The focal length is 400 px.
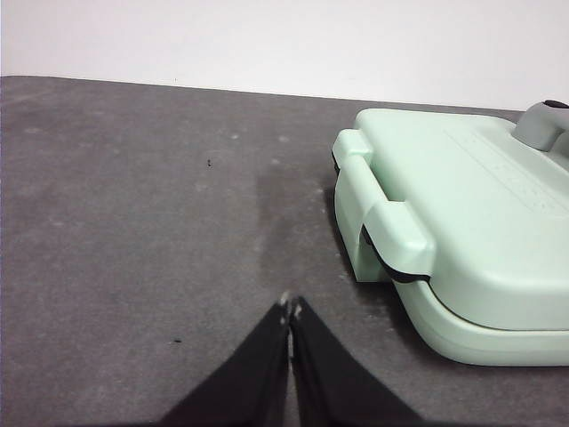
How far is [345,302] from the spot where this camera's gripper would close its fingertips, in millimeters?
173

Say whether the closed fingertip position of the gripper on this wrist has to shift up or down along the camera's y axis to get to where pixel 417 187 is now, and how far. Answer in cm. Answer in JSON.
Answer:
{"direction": "up", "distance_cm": 4.7}

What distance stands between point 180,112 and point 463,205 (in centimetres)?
43.7

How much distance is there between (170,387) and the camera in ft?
0.73

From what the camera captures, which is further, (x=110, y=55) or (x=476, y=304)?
(x=110, y=55)

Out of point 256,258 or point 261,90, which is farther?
point 261,90

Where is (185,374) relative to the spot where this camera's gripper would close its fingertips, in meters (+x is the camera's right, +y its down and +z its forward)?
(-0.061, 0.061, 0.106)

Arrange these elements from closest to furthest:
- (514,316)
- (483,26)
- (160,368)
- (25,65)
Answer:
(514,316) < (160,368) < (25,65) < (483,26)

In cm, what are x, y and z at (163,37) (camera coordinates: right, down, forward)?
(-19.9, -27.5, 63.3)

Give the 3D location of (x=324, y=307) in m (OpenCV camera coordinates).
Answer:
(0.023, 0.066, 0.283)

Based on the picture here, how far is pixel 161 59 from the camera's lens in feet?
2.13

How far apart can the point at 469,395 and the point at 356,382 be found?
0.20 metres

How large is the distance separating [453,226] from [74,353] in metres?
0.23

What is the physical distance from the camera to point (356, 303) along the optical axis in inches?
11.39

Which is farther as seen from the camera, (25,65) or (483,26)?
(483,26)

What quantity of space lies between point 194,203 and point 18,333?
0.577ft

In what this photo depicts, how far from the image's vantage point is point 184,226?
1.135ft

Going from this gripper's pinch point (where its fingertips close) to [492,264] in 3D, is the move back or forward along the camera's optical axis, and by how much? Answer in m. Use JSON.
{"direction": "forward", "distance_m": 0.084}

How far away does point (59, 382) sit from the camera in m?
0.22

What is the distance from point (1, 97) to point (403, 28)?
611mm

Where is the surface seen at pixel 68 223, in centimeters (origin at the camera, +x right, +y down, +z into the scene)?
(-18.2, 0.8, 33.3)

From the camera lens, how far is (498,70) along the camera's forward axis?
72.5 cm

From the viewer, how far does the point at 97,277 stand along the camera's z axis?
28.6cm

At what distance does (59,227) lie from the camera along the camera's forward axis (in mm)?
328

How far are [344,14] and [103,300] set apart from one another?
22.52 inches

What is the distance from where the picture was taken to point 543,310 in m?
0.21

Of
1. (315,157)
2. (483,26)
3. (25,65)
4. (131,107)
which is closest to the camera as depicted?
(315,157)
